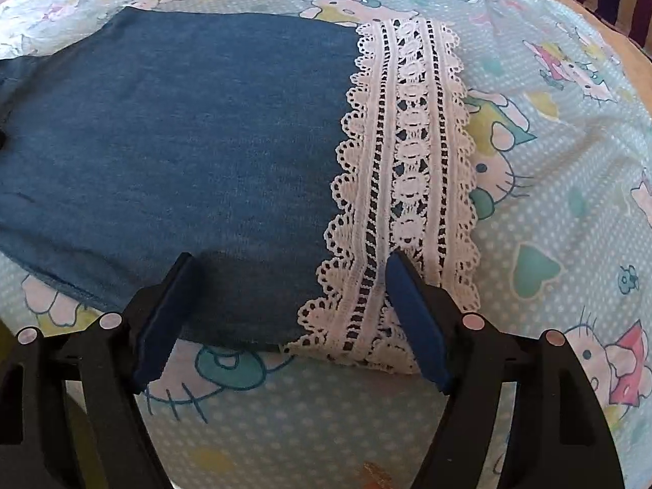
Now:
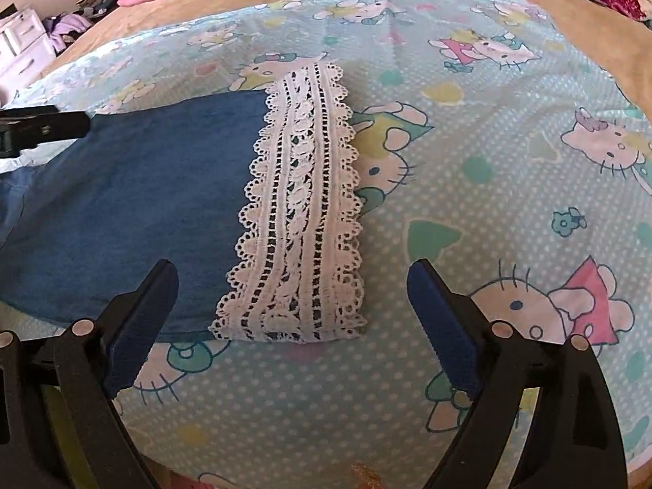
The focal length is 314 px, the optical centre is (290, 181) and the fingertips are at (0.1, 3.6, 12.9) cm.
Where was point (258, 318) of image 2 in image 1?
[369, 343]
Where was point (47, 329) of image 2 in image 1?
[15, 272]
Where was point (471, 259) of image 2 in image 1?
[565, 299]
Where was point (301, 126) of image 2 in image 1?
[411, 89]
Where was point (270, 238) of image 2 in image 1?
[369, 232]
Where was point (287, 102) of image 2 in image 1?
[385, 52]
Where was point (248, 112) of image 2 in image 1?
[333, 48]
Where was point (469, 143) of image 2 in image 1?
[574, 170]
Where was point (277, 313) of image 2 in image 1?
[394, 343]
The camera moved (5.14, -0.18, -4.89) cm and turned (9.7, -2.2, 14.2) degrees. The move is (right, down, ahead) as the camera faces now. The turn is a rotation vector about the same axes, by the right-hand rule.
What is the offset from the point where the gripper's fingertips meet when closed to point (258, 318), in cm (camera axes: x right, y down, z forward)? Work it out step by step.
In image 1: (369, 343)
Lens distortion: significant, but it mostly cancels in the depth
Without the rotation = (369, 343) rotated by (-9.7, 2.2, -14.2) degrees = (440, 390)
Shift in x = 440 - 258 = 182 px
Pixels from centre = 440 - 290 = 150 px
Depth = (focal length * move right - pixels from centre * move ahead) / shift = (314 * 5.14 - 150 * (-4.89)) / 182 = (1613.96 - (-733.5)) / 182 = 2347.46 / 182 = 12.9 cm
Right of the camera ≈ -1.4 cm
Down from the camera ≈ 6.0 cm
From the fingertips = (right, down, depth) - fingertips = (-1.4, 6.0, 12.9) - (0.1, 3.6, 12.9) = (-1.5, 2.4, 0.0) cm
Between the fingers? no
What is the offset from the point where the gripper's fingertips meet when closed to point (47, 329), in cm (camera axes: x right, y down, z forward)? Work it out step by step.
In image 1: (15, 272)
Lens distortion: too large to triangulate
Depth ≈ 16.3 cm
Right of the camera ≈ -18.4 cm
Down from the camera ≈ 11.1 cm
From the fingertips = (right, down, depth) - fingertips = (-18.4, 11.1, 16.3) - (0.1, 3.6, 12.9) = (-18.5, 7.5, 3.4) cm
Between the fingers? no
